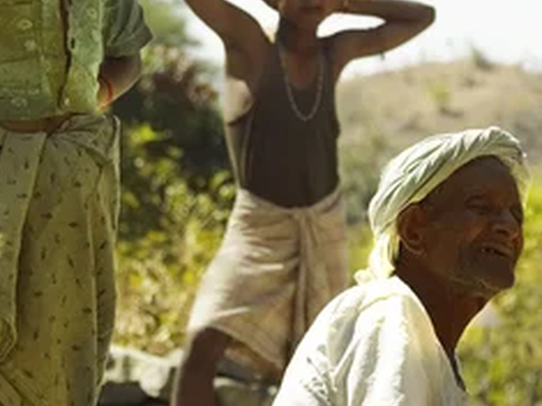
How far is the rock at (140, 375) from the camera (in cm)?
920.3
